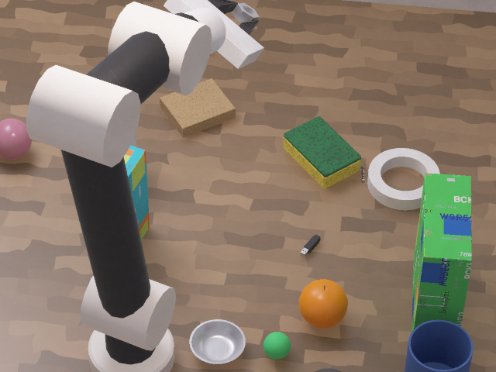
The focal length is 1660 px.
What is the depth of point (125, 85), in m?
2.000
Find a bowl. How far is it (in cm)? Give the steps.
Location: (217, 342)
Edges: (190, 342), (245, 342)
Size in pixels = 245 - 190 = 55 px
True size ≈ 8.1 cm
Depth = focal length × true size / size in pixels = 1660 × 8.1 / 55 = 244.5 cm
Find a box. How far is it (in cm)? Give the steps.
Location: (442, 249)
Edges: (440, 319), (445, 175)
Size in pixels = √((445 - 440)² + (319 - 175)²) = 144 px
True size ≈ 20.9 cm
Depth = focal length × true size / size in pixels = 1660 × 20.9 / 144 = 240.9 cm
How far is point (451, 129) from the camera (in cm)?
276.8
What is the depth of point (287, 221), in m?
2.625
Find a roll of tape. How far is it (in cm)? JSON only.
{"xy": [397, 160], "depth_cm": 269.6}
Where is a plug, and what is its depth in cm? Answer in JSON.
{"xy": [311, 245], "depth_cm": 257.6}
